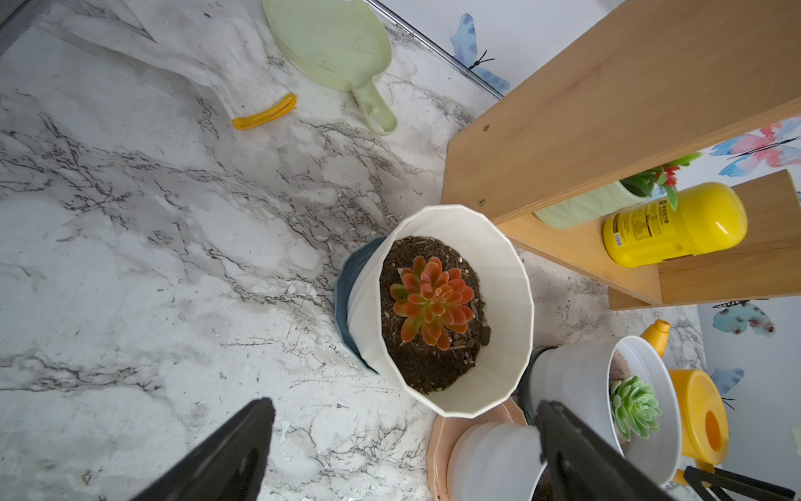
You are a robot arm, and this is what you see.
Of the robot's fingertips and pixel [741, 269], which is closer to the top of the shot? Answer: Pixel [741, 269] is closer to the top edge than the robot's fingertips.
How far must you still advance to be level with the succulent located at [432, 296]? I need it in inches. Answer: The fingertips would draw level with the succulent located at [432, 296] after a forward move of 4.3 in.
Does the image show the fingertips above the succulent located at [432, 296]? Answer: No.
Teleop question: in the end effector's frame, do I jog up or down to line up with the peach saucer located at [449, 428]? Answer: In gripper coordinates, the vertical direction toward the peach saucer located at [449, 428] is down.
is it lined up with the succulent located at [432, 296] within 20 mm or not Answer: no
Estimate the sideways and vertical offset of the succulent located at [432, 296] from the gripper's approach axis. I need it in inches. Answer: In the gripper frame, pointing the fingers straight at the succulent located at [432, 296] calls for a shift of 0.8 in to the right and 1.2 in down.
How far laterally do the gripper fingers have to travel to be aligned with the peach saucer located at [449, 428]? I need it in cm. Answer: Compared with the fingertips, the peach saucer located at [449, 428] sits off to the side by 4.8 cm to the right.
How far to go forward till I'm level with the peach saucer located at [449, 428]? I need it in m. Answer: In the pointing direction, the distance still to close between the jaws and the peach saucer located at [449, 428] is 0.128 m.
